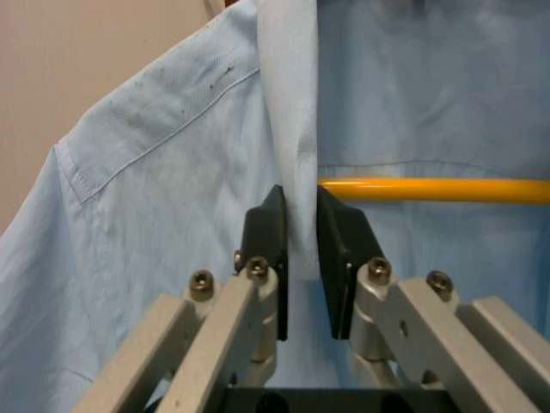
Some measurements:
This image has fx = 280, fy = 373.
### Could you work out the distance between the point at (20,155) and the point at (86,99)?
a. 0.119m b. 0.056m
a

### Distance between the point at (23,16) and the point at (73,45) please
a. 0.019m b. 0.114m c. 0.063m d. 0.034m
c

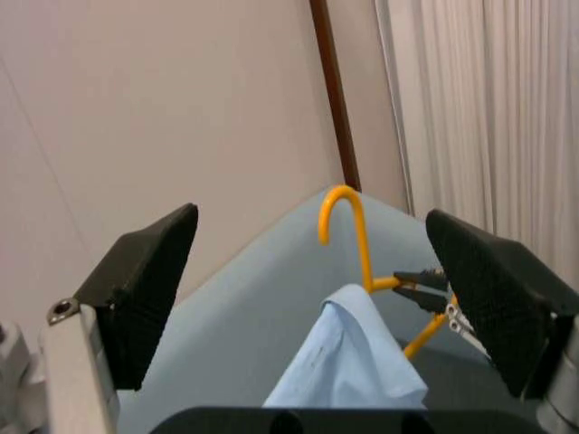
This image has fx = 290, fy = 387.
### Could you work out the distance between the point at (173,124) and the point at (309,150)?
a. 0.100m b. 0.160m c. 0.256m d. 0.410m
d

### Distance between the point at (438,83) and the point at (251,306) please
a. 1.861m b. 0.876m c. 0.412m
b

